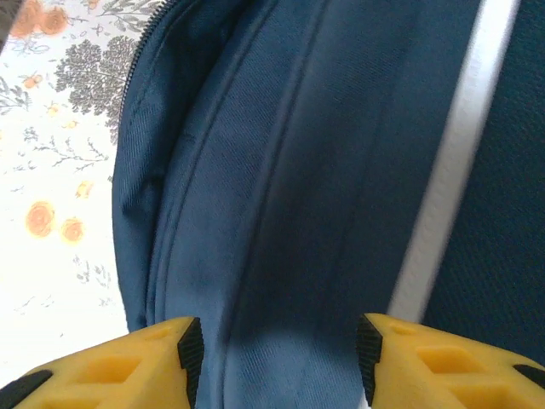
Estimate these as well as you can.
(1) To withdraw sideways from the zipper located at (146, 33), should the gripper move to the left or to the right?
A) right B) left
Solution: A)
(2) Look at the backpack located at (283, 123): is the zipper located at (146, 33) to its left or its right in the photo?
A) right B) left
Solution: B)
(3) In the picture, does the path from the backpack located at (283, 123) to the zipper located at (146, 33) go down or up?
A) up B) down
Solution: A)
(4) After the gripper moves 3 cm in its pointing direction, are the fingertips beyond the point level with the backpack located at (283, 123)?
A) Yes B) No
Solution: B)
